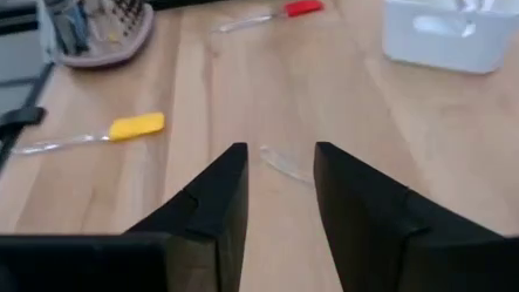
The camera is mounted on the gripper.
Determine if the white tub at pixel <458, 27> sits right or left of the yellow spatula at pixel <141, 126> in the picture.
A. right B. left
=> A. right
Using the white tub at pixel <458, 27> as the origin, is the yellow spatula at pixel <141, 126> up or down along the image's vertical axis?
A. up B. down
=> B. down
